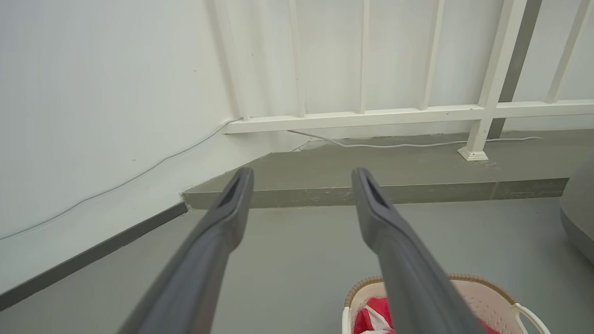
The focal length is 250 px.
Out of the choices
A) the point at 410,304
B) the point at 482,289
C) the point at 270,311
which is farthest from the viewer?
the point at 270,311

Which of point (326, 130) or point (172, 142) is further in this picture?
point (326, 130)

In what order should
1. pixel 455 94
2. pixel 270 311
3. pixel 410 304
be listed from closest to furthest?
pixel 410 304 < pixel 270 311 < pixel 455 94

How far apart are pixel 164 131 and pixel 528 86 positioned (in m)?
1.287

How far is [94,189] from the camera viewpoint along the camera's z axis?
64.8cm

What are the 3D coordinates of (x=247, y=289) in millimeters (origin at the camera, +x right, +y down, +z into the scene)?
(-120, 296, 602)

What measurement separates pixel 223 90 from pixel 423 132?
31.90 inches

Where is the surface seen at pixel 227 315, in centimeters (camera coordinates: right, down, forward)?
(-15.6, 33.3, 55.0)

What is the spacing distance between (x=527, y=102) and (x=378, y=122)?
0.471 m

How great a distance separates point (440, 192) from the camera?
769 millimetres

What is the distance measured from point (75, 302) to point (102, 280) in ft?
0.238

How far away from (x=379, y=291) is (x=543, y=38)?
103.2 centimetres

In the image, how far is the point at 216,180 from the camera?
2.878 feet

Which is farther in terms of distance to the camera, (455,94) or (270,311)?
(455,94)

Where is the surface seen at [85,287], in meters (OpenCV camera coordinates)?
(-0.565, 0.323, 0.633)

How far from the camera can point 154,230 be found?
2.612 ft

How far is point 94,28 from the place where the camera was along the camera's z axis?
1.722 feet

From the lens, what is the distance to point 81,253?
68.4 centimetres

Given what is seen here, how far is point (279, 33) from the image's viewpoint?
840mm

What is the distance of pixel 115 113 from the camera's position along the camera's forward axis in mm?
614

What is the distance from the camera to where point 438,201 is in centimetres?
78.5

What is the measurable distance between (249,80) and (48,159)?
0.583 meters

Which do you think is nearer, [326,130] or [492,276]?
[492,276]
